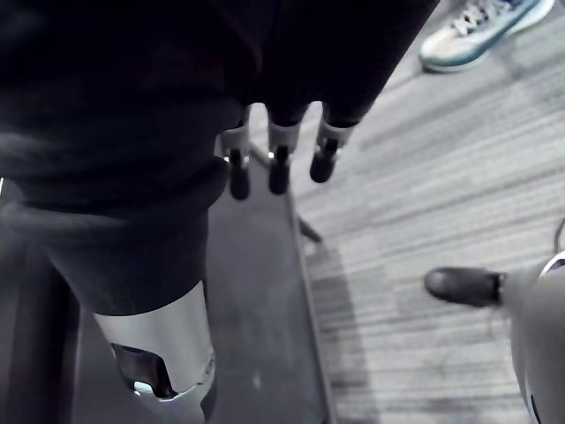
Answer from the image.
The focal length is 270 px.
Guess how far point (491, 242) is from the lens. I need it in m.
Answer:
Close to 0.512 m.
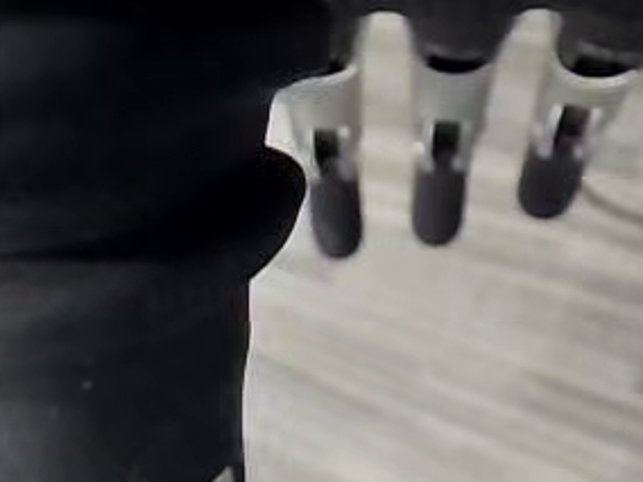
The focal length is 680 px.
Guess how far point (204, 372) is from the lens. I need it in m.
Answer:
Close to 0.069 m.
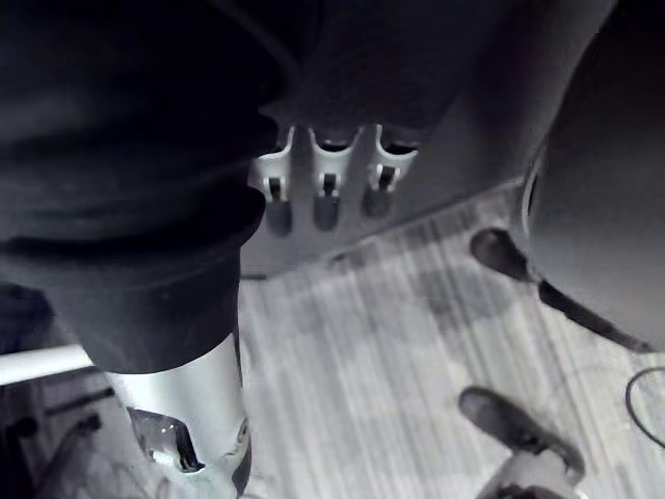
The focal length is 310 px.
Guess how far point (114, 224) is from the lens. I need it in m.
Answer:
Close to 0.048 m.
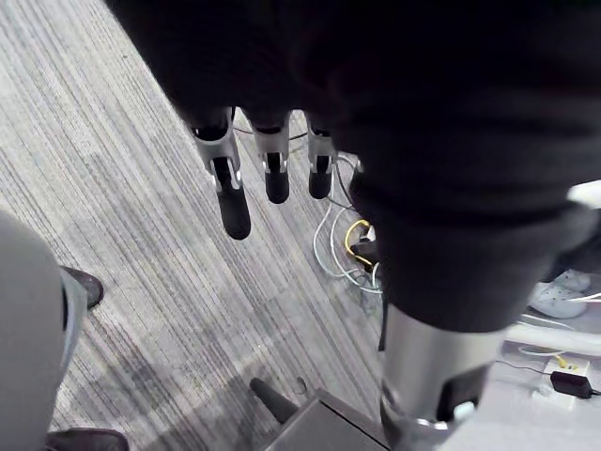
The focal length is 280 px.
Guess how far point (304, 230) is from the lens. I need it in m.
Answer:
Close to 0.748 m.
